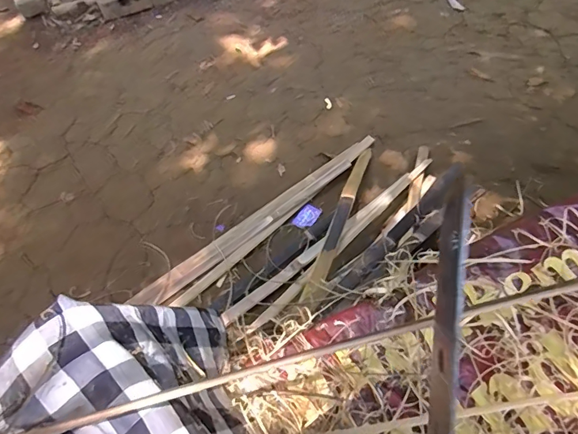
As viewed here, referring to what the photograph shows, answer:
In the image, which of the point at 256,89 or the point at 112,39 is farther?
the point at 112,39

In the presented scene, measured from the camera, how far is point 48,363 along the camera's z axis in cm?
42.8

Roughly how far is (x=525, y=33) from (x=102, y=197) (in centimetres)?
158.5

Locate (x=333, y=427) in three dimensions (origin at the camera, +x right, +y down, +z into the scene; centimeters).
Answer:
(5.8, 27.1, 55.6)

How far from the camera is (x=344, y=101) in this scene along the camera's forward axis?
58.54 inches

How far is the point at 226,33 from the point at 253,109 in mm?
422

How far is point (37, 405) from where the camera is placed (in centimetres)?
40.6

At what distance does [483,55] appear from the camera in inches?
60.34

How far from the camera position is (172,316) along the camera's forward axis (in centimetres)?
57.4

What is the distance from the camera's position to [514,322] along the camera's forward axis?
0.602 metres

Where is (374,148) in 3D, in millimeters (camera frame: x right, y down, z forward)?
(268, -214, 1348)

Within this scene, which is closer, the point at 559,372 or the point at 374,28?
the point at 559,372

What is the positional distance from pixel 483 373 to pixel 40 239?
1.266 m

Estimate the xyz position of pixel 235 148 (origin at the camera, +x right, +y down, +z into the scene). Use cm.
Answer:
(-17.6, -22.9, 145.0)

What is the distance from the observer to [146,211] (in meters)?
1.354

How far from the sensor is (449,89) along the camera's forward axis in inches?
57.94

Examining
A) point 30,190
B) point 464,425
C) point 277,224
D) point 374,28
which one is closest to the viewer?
point 464,425

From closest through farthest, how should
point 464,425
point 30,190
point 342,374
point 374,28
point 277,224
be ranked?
point 464,425, point 342,374, point 277,224, point 30,190, point 374,28

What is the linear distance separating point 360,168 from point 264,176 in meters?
0.305

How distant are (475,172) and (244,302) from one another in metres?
0.769

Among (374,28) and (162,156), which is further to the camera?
(374,28)

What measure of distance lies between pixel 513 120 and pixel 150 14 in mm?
1489

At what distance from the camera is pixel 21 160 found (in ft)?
5.106
